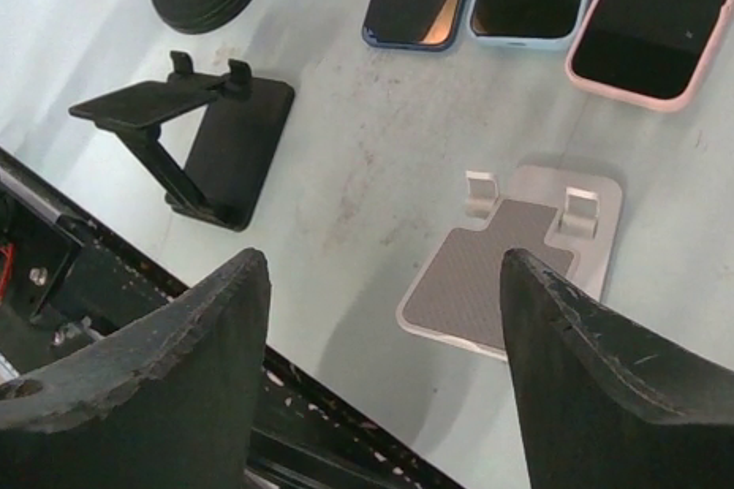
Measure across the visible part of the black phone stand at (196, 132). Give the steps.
Real span ≈ 12.5 cm
Edge pixels: (99, 98), (272, 159)
Span in pixels = √((272 - 99)² + (159 - 98)²) = 183 px
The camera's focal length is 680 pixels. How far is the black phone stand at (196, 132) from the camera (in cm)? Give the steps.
Distance = focal length × real span / span in pixels = 680 × 12.5 / 183 = 46.4 cm
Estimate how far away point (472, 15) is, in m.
0.452
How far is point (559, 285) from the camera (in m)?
0.114
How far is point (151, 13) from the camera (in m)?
0.596
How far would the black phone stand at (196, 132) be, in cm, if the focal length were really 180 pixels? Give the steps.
Distance = focal length × real span / span in pixels = 180 × 12.5 / 183 = 12.3 cm
